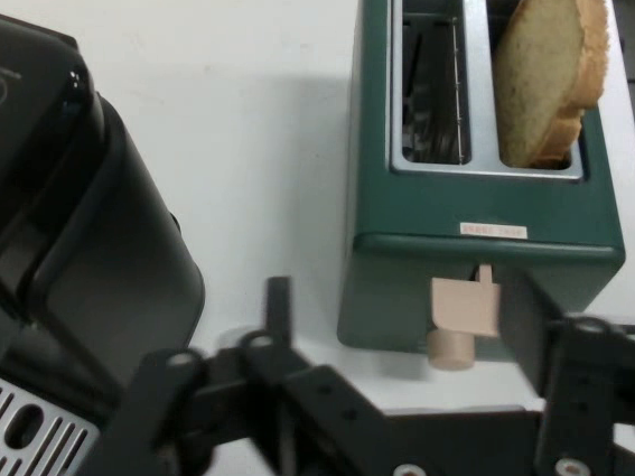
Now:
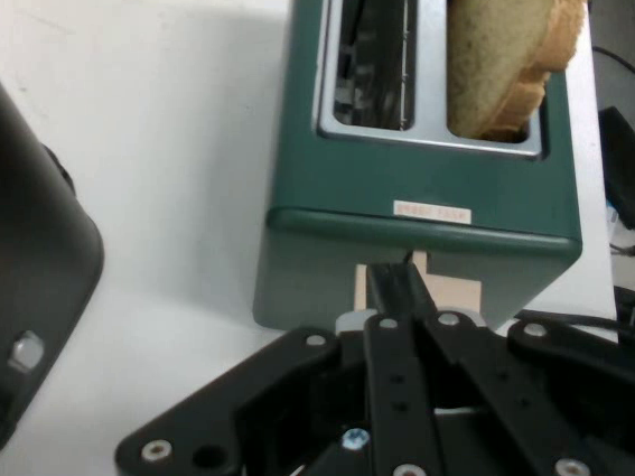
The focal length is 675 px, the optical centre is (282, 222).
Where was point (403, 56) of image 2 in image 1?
[457, 103]
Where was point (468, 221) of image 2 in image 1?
[525, 236]
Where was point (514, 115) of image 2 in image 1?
[557, 147]
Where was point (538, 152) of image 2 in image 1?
[580, 176]
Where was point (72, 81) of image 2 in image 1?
[166, 144]
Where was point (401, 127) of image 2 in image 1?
[460, 162]
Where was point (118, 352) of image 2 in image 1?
hidden
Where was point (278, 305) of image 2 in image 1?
[361, 323]
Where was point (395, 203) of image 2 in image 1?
[461, 224]
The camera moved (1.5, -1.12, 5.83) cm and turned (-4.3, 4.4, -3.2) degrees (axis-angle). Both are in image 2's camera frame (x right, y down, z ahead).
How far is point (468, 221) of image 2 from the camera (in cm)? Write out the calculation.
In image 1: (525, 236)
Lens distortion: small
Without the rotation = (525, 236) rotated by (4.3, -4.4, 3.2) degrees = (468, 197)
Disparity in y = 197 - 221 = -24 px
Pixels from centre = 197 - 222 = -25 px
Depth = (focal length * move down - pixels from centre * move ahead) / disparity = (675 * (-1.12) - (-25) * 5.83) / (-24) = (-756 - (-145.75)) / (-24) = -610.25 / (-24) = 25.4 cm
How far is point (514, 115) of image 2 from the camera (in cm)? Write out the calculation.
In image 1: (557, 147)
Lens distortion: small
Without the rotation = (557, 147) rotated by (4.3, -4.4, 3.2) degrees = (506, 112)
Disparity in x = 506 - 514 = -8 px, too small to triangulate
Depth by eye: about 27.8 cm
